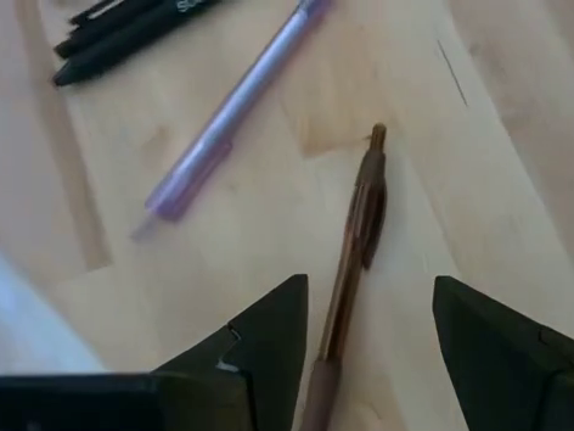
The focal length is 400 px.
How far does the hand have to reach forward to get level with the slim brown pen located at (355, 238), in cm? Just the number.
5.4
